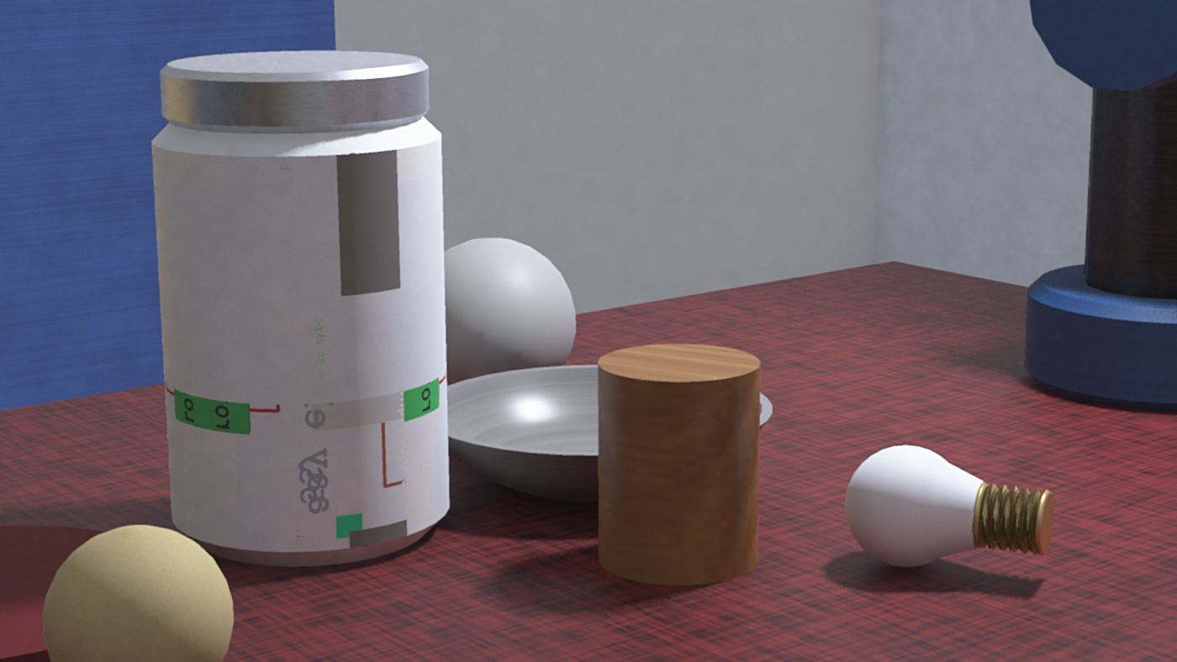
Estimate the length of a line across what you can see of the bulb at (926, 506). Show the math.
Actual size ≈ 5.2 cm
Endpoints: (845, 506), (1052, 506)
Apparent size = 1052 - 845 = 207 px
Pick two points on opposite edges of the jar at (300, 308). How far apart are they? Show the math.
Actual size ≈ 7.3 cm
Endpoints: (161, 312), (444, 304)
Apparent size = √((444 - 161)² + (312 - 304)²) = 283 px
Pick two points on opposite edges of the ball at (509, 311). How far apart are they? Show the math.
Actual size ≈ 4.4 cm
Endpoints: (508, 240), (511, 370)
Apparent size = √((511 - 508)² + (370 - 240)²) = 130 px
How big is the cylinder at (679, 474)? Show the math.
Actual size ≈ 6.4 cm
Endpoints: (679, 344), (679, 585)
Apparent size = 585 - 344 = 241 px
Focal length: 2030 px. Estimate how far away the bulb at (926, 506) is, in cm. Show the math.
Depth = focal length · actual size / apparent size = 2030 · 5.2 / 207 = 51.0 cm
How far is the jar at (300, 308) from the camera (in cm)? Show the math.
Depth = focal length · actual size / apparent size = 2030 · 7.3 / 283 = 52.4 cm
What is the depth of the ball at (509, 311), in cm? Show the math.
Depth = focal length · actual size / apparent size = 2030 · 4.4 / 130 = 68.7 cm
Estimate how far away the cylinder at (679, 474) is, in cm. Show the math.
Depth = focal length · actual size / apparent size = 2030 · 6.4 / 241 = 53.9 cm
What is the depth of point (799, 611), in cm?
49.3
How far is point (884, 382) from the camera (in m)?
0.71
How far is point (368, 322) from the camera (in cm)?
51.3
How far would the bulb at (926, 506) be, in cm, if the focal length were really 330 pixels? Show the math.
Depth = focal length · actual size / apparent size = 330 · 5.2 / 207 = 8.3 cm
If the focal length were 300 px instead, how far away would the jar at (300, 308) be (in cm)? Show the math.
Depth = focal length · actual size / apparent size = 300 · 7.3 / 283 = 7.7 cm
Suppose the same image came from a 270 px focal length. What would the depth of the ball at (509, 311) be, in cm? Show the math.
Depth = focal length · actual size / apparent size = 270 · 4.4 / 130 = 9.1 cm
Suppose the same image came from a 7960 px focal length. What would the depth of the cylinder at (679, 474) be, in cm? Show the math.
Depth = focal length · actual size / apparent size = 7960 · 6.4 / 241 = 211.4 cm
